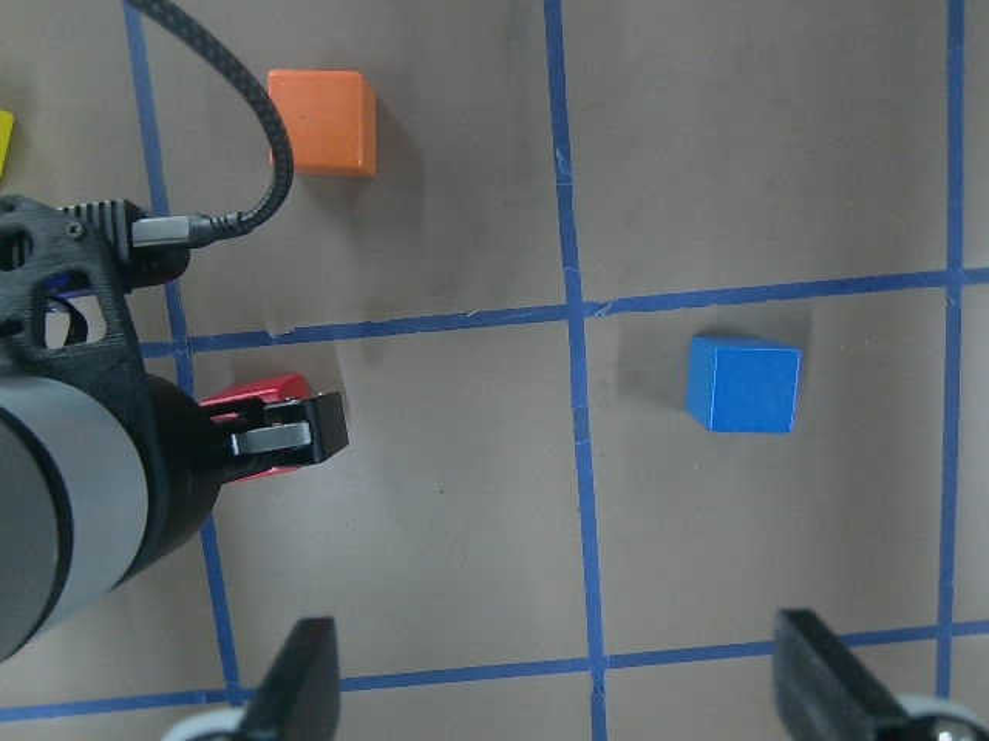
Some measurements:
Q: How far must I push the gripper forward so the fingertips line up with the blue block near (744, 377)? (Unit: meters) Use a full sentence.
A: Counting only the direction the gripper points, the blue block near (744, 377) is ahead of the jaw tips by 0.247 m.
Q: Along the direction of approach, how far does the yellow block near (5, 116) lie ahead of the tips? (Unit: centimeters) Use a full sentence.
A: Along the gripper's pointing direction, the yellow block near (5, 116) lies ahead of the fingertips by 27.3 cm.
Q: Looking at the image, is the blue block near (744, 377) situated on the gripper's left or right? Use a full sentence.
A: The blue block near (744, 377) is positioned to the gripper's right.
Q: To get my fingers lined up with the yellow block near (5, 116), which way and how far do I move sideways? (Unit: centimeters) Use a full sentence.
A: Lining my fingers up with the yellow block near (5, 116) takes a sideways move of 29.8 cm to the left.
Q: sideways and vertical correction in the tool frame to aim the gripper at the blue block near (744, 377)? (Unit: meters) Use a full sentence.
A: The sideways and vertical offset from the gripper's axis to the blue block near (744, 377) is 0.125 m to the right and 0.027 m up.
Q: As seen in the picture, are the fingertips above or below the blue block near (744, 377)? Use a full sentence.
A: In the picture, the fingertips are below the blue block near (744, 377).
